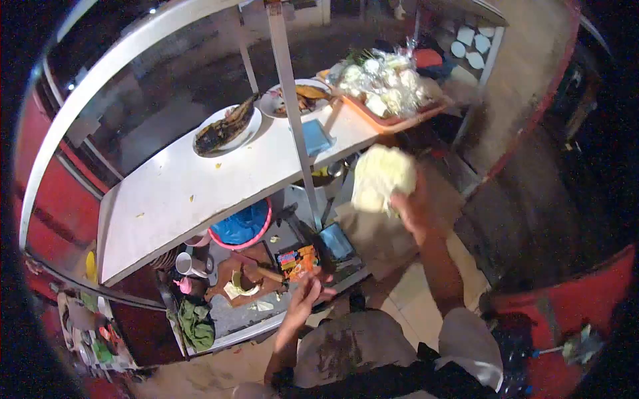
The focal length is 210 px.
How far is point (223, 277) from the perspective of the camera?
1.976ft

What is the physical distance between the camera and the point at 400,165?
315 mm

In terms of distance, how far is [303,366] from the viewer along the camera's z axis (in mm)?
291

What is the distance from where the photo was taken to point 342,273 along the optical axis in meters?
0.609

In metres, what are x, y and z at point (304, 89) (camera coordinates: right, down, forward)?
(-0.062, -0.273, 0.494)

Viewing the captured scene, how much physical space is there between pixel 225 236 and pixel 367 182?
1.644 ft

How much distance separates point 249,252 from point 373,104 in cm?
60.7

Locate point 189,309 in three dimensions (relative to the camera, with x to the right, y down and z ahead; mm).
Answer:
(-477, 401, 500)

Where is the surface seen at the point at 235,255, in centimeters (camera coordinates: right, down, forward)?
(-33.0, 22.3, 65.4)

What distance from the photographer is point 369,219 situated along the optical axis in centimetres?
70.4

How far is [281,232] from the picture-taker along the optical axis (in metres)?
0.705

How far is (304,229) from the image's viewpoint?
2.309ft

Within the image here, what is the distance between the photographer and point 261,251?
2.177 ft

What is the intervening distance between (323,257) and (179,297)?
0.546 m

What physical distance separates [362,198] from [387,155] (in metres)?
0.081

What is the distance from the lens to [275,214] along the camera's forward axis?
29.59 inches
